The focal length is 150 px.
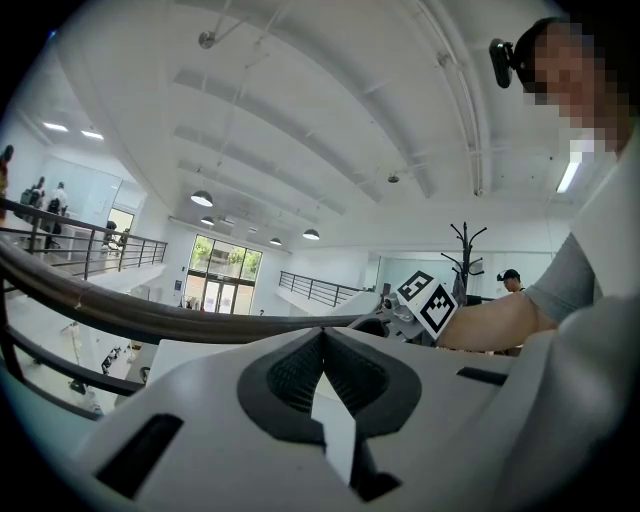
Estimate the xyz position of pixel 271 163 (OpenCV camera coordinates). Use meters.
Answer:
(-1.336, -2.455, 3.598)

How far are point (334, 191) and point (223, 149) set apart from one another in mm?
3309

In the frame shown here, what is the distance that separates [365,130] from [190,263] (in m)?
7.965

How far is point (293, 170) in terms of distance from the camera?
3.804 meters

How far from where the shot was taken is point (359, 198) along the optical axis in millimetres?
4556

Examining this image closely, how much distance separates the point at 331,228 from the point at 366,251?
1.734 m

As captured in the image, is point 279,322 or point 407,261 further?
point 407,261

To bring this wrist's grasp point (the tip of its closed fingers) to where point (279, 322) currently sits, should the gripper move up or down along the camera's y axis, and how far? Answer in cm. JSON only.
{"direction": "down", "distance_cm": 13.7}

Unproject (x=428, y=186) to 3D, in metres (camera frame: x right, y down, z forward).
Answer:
(2.605, -1.653, 3.028)

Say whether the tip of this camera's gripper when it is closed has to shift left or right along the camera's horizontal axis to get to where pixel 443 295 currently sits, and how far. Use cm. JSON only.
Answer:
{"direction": "right", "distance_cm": 15.9}

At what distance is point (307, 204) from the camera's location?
525.2 cm

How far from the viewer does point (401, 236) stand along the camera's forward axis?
404.7 centimetres

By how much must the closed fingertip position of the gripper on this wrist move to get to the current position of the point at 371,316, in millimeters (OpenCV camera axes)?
(79, 54, 132)

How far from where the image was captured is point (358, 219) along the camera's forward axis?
16.791 ft

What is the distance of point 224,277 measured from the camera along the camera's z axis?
20.584 feet

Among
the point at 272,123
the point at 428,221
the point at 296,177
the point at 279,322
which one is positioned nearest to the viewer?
the point at 279,322

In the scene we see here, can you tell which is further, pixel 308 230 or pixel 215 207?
pixel 215 207

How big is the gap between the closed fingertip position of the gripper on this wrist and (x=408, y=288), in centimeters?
15.7

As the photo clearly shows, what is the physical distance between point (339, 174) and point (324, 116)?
1.614 metres

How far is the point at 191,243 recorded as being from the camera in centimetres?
555.0

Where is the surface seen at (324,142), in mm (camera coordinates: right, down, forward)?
(71, -2342, 2726)

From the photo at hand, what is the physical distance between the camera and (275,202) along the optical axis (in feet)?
17.074

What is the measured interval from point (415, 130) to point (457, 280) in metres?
2.518

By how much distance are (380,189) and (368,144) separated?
1.602 m

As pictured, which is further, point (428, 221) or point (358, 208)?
point (358, 208)

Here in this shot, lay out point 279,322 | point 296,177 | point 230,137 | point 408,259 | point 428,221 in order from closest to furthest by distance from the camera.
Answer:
point 279,322
point 230,137
point 428,221
point 296,177
point 408,259

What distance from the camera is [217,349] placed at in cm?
19.1
